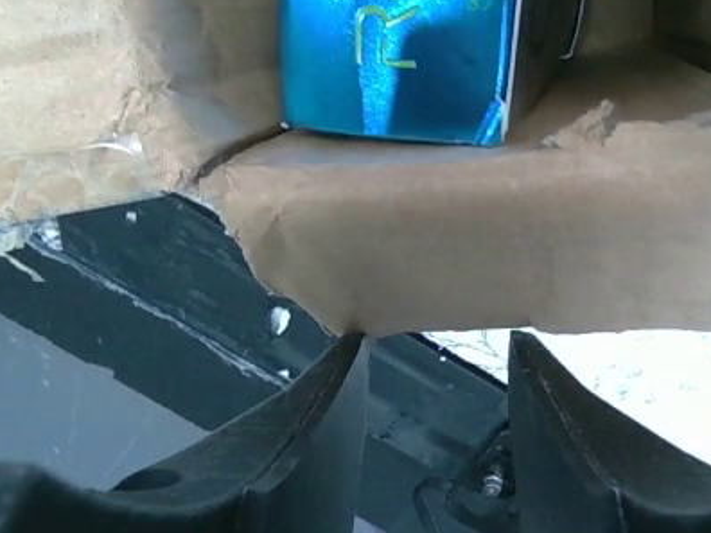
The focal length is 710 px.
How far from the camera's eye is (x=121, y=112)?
106 mm

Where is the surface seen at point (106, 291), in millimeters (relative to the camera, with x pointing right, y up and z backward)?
(-131, -13, -395)

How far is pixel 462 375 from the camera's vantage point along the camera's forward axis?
358mm

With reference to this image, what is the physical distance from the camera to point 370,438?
0.39 metres

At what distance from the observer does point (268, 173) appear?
112 mm

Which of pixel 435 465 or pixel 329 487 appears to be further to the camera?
pixel 435 465

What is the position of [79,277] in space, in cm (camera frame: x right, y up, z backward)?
(-14.5, -0.6, -39.6)

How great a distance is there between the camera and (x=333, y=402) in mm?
105

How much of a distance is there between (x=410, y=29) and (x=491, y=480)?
31.3 centimetres

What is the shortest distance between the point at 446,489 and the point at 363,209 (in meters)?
0.30

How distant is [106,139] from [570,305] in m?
0.08

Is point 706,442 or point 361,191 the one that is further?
point 706,442

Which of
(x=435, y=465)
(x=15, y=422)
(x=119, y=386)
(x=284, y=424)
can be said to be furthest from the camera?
(x=15, y=422)

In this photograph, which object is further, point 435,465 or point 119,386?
point 119,386

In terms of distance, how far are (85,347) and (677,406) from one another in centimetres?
31.9

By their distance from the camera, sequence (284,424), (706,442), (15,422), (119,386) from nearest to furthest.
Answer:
(284,424), (706,442), (119,386), (15,422)

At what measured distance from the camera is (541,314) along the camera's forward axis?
0.394 feet

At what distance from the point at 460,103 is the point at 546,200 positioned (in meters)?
0.02

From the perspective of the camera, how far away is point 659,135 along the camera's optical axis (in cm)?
9.9

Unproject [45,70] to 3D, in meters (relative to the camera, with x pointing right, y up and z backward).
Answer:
(-0.044, 0.028, -0.105)

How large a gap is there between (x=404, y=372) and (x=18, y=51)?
0.28m

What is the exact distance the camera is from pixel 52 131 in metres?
0.11

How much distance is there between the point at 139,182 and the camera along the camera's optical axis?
110 mm
